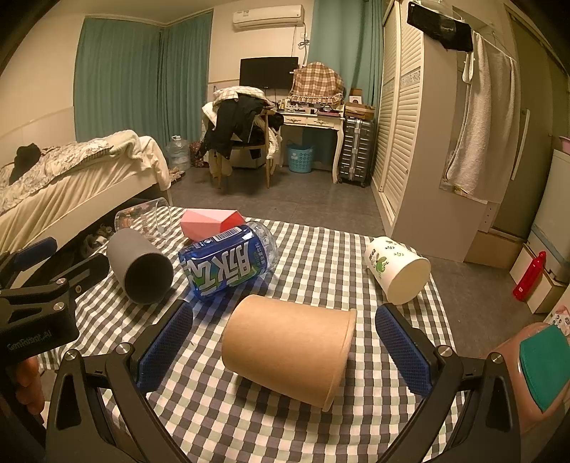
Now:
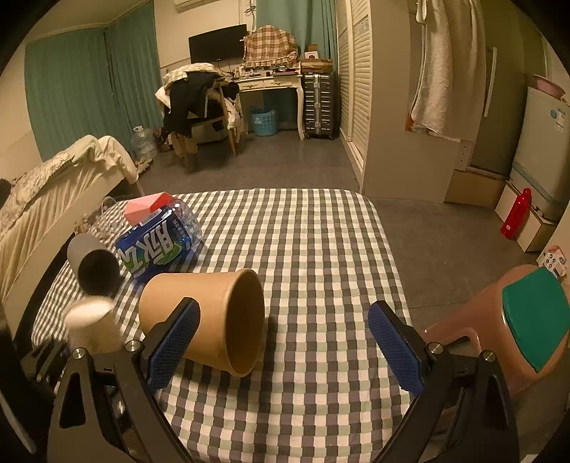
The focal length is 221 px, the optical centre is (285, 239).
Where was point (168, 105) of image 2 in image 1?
[214, 122]
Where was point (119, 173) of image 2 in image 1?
[152, 177]
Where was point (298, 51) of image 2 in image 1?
[343, 94]
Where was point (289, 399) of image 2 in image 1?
[366, 430]
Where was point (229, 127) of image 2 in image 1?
[268, 157]
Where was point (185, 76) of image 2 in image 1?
[236, 96]
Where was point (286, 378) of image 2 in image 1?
[366, 411]
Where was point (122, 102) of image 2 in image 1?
[164, 107]
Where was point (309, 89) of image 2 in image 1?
[349, 133]
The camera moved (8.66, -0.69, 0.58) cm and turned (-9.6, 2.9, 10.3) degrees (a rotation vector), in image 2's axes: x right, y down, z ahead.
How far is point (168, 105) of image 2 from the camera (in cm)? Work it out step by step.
Match in image 1: (214, 122)
Lens distortion: too large to triangulate
Depth by eye ~ 126.0 cm
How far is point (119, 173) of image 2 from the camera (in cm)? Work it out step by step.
Match in image 1: (152, 177)
Lens distortion: too large to triangulate
Depth by eye ~ 119.1 cm
